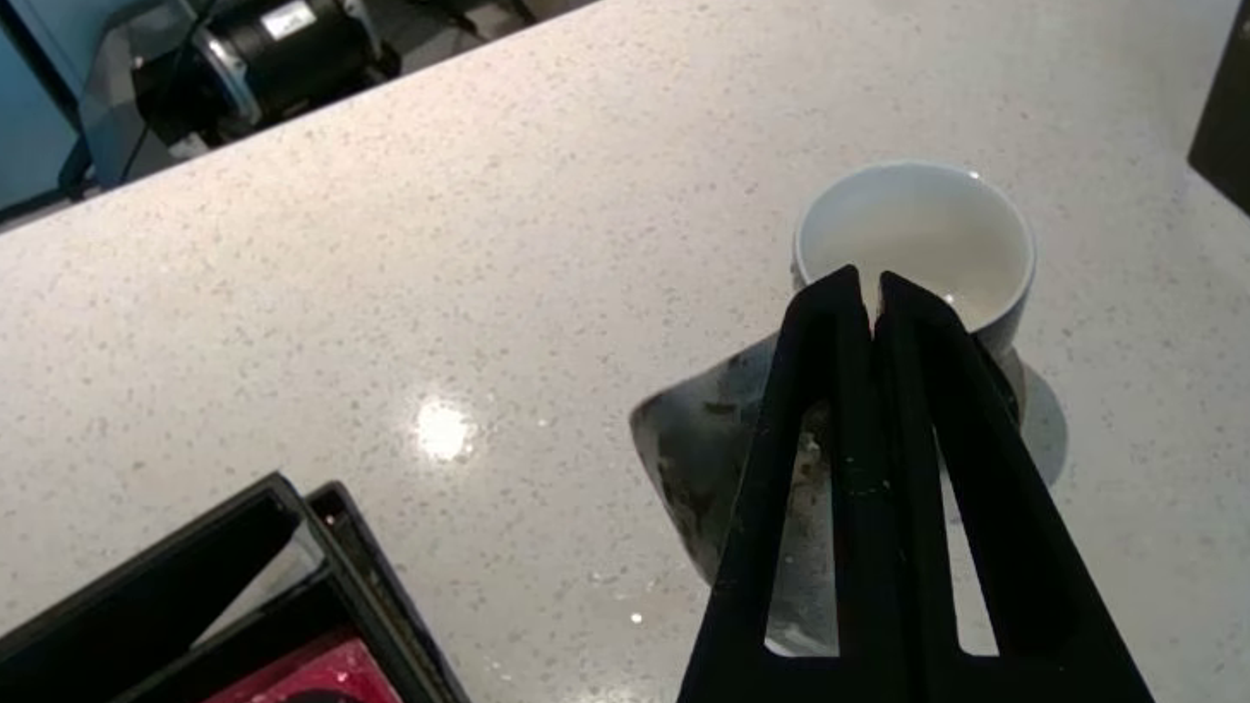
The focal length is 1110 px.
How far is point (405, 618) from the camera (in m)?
0.430
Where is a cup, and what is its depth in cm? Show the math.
Position in the image: (913, 220)
Endpoints: (815, 200), (1030, 289)
Apparent span = √((1030 - 815)² + (289 - 200)²) = 233 px
Actual span ≈ 9.1 cm
Depth = focal length · actual span / apparent span = 1110 · 9.1 / 233 = 43.4 cm
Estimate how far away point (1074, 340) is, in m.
0.512
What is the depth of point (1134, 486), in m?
0.468
